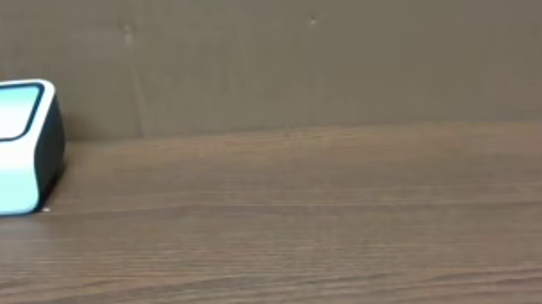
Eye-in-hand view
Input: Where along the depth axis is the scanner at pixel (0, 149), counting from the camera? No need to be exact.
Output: about 49 cm
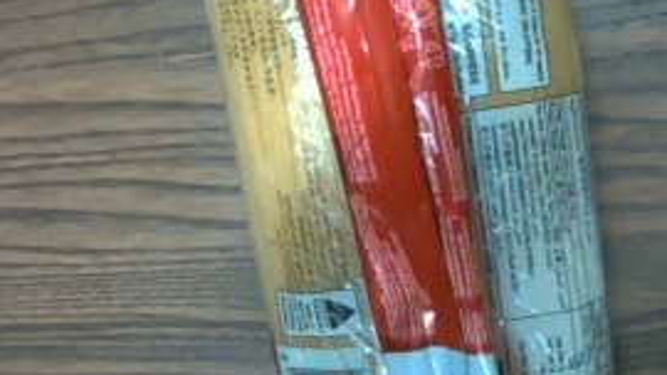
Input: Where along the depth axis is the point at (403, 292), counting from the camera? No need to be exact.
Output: about 17 cm
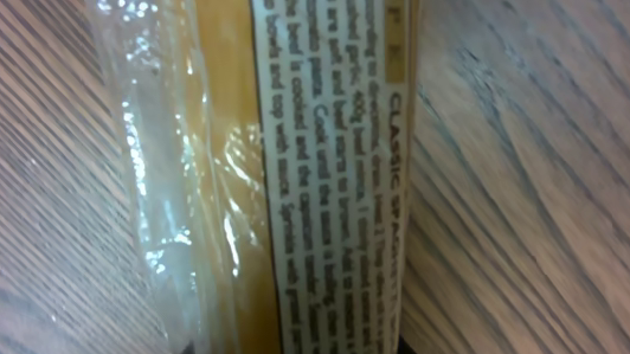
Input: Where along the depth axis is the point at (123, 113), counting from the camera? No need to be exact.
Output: about 11 cm
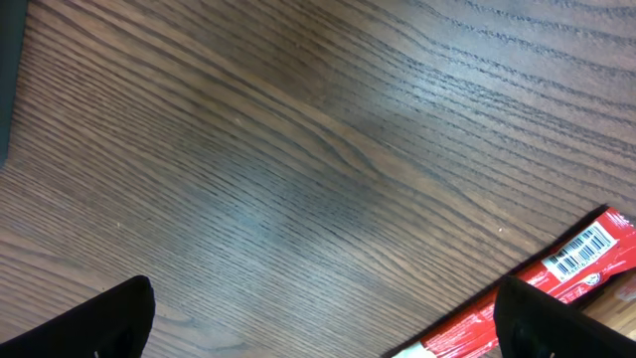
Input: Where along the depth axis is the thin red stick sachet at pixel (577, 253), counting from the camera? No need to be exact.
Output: about 16 cm
